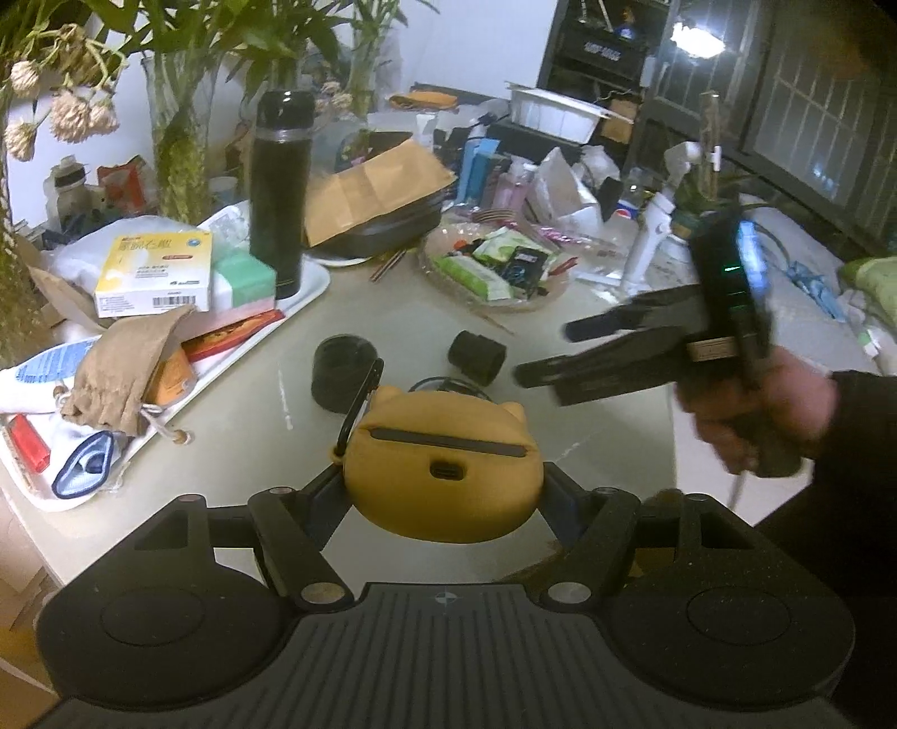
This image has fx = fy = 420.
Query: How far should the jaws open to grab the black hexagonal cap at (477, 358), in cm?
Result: 5 cm
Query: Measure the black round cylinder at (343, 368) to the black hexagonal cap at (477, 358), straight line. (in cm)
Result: 14 cm
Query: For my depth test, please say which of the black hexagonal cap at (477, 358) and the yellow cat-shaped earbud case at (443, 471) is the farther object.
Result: the black hexagonal cap
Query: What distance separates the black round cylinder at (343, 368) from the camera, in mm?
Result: 324 mm
